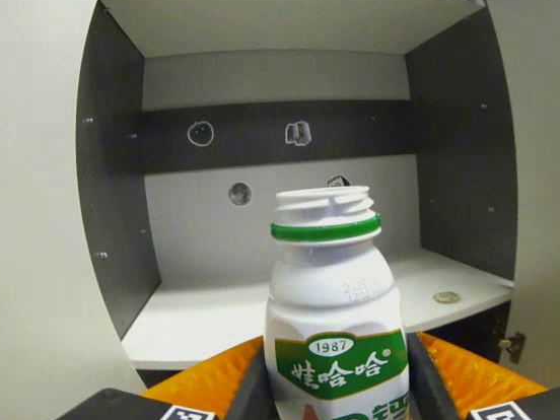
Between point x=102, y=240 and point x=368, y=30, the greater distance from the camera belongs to point x=368, y=30.
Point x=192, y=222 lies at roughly 55.2 cm from the camera.
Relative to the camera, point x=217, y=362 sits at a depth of 12.1 cm.
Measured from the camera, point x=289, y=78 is 53.7 cm away.
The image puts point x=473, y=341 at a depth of 42.9 cm.
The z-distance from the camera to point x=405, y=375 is 10.4 cm.
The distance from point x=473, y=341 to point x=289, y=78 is 61.2 cm.
